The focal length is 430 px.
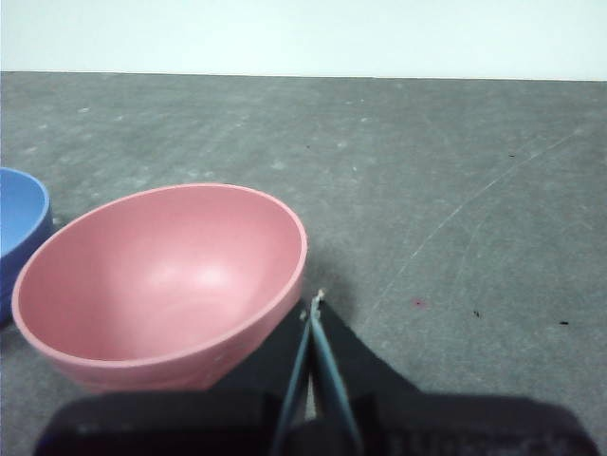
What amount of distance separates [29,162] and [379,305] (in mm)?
446

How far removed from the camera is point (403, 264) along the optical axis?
32.7cm

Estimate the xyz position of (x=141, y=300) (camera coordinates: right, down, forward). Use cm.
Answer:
(-11.2, 4.9, 28.4)

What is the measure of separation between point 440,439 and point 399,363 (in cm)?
21.1

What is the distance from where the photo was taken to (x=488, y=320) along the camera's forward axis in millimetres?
278

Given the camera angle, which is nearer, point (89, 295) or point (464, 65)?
point (89, 295)

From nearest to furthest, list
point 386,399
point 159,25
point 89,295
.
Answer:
point 386,399
point 89,295
point 159,25

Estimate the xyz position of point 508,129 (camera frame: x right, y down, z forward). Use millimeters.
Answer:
(242, -119, 526)

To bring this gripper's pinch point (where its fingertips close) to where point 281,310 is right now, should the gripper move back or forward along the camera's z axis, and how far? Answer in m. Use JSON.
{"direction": "forward", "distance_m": 0.065}

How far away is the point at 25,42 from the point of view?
2.684 feet

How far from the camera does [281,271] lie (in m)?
0.266

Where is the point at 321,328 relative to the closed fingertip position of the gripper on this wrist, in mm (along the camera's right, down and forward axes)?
(3, -1, -27)

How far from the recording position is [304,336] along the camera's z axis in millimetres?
105

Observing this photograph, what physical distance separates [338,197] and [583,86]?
48.4cm

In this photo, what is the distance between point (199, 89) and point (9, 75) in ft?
1.408

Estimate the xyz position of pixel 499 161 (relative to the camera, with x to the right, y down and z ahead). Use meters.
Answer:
(0.201, -0.070, 0.459)

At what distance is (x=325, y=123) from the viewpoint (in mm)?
569

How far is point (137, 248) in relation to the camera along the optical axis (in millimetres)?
288

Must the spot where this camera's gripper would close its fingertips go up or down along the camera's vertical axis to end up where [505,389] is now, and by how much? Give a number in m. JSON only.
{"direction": "down", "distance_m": 0.064}

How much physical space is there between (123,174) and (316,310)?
41.4cm

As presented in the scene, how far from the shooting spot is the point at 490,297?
29.4 cm

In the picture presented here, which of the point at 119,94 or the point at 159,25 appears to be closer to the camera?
the point at 119,94

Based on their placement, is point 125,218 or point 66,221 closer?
point 125,218

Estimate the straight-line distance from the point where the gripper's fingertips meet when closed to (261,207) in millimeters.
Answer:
155

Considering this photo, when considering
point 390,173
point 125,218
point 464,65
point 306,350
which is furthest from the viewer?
point 464,65

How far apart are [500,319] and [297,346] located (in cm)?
22.2

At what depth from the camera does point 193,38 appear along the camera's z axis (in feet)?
2.485
